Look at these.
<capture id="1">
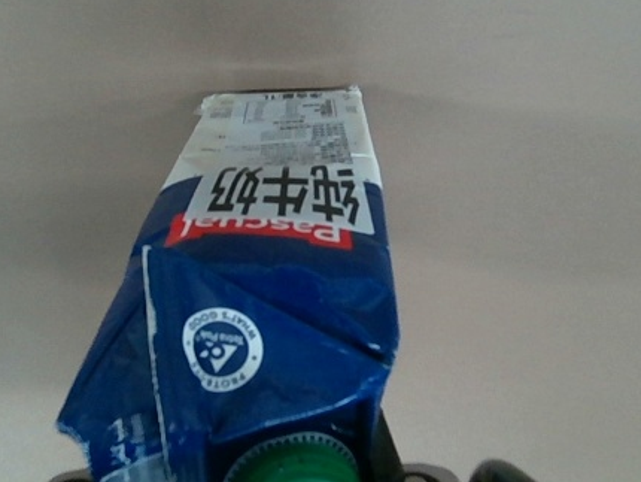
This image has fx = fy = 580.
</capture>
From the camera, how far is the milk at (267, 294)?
about 4.6in
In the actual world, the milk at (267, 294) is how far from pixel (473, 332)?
about 10.4in
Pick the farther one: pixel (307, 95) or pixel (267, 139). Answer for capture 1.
pixel (307, 95)
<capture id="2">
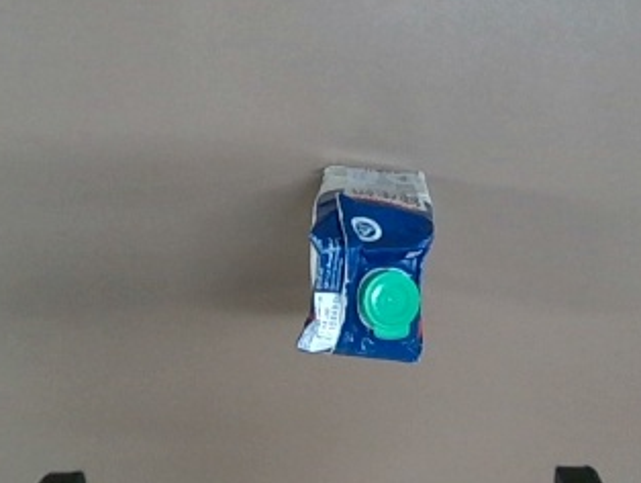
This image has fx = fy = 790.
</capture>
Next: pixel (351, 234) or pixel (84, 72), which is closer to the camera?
pixel (351, 234)
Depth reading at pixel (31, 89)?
about 23.7in
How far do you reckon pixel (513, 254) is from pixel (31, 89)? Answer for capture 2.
about 15.2in
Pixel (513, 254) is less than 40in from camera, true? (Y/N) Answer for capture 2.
Y
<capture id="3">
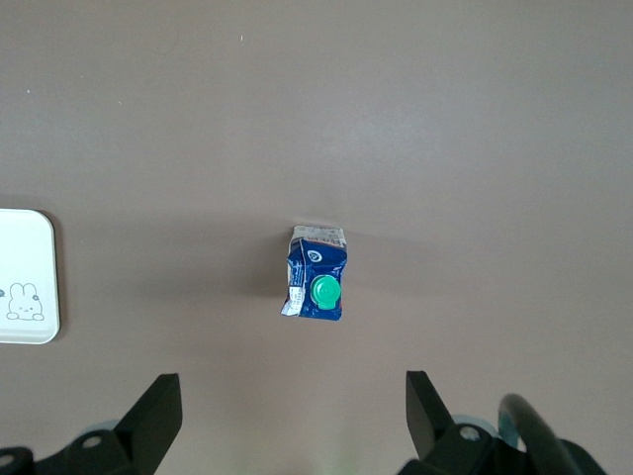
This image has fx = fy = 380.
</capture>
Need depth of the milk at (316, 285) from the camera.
about 15.9in
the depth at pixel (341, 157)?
about 22.9in
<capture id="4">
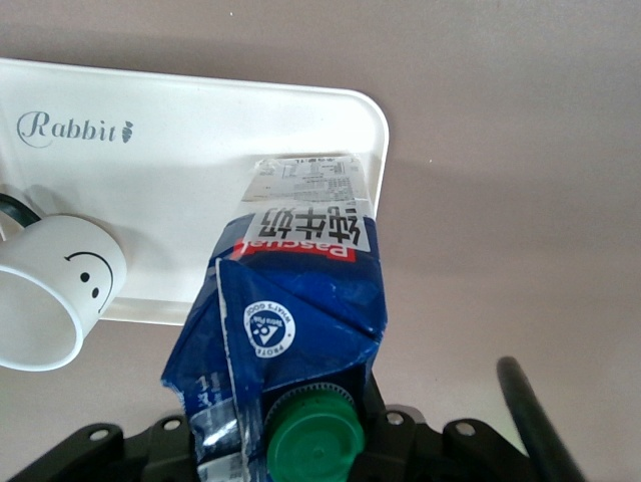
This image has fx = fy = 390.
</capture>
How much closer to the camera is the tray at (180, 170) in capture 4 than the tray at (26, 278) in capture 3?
12.0in
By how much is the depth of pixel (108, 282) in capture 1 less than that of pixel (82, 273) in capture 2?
11.4in
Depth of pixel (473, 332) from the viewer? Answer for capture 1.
about 14.0in
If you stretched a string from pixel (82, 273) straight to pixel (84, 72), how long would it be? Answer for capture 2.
about 6.1in
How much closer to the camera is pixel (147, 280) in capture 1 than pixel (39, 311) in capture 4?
7.1in
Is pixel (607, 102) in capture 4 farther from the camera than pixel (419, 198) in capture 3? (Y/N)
N
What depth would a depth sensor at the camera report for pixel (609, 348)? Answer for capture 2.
about 24.3in
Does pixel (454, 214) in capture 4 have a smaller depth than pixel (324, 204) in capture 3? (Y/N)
Y
